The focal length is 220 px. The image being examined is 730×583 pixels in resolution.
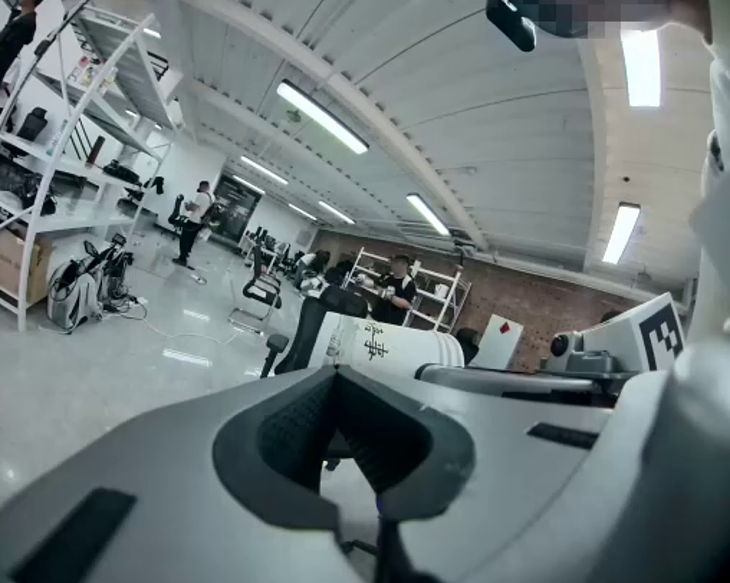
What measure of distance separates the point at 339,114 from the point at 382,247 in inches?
150.93

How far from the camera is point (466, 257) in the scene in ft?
15.432

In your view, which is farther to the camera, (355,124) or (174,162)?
(174,162)

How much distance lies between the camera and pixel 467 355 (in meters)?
2.237

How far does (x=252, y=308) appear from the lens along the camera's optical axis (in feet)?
10.363

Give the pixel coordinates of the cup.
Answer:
[394,345]

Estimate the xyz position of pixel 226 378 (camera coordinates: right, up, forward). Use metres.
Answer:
(-1.059, -0.722, 1.461)

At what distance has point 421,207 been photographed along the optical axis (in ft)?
10.604

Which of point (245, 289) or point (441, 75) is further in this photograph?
point (245, 289)

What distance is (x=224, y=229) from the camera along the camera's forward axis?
474.3 centimetres

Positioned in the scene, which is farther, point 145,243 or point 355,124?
point 145,243

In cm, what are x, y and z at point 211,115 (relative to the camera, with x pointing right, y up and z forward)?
(-305.0, 358.0, 286.1)

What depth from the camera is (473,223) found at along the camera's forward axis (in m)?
3.733

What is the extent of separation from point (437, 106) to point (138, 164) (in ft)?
22.897

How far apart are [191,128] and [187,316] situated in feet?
15.364

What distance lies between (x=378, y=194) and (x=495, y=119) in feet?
10.156

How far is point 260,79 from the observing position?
178.8cm

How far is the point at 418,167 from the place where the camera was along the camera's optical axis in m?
2.516
